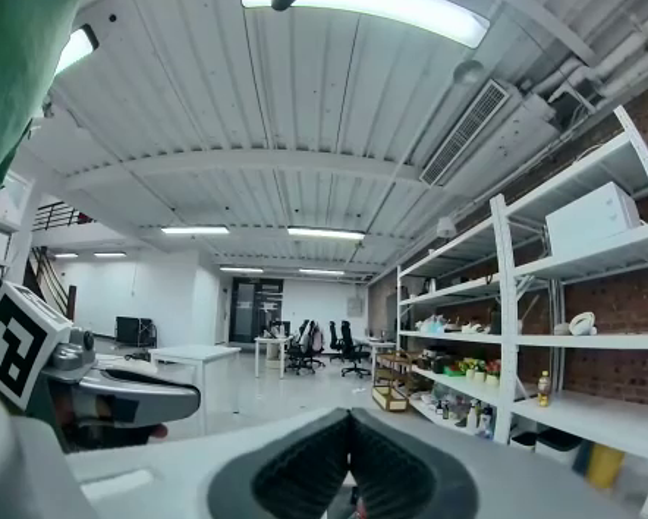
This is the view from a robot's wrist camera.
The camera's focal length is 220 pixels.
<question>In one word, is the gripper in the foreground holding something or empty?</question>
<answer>Empty</answer>
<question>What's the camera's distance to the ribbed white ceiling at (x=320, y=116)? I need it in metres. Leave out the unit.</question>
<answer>1.92</answer>
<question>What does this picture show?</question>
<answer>A wide-angle view from a gripper shows a bright room with a ribbed white ceiling, white shelves of assorted items along a brick wall, and desks and black office chairs at the back.</answer>
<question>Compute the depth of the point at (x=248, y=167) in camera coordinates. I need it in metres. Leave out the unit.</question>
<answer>2.32</answer>
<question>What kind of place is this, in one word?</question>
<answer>Workspace</answer>
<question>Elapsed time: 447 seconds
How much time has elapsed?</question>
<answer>447 seconds</answer>
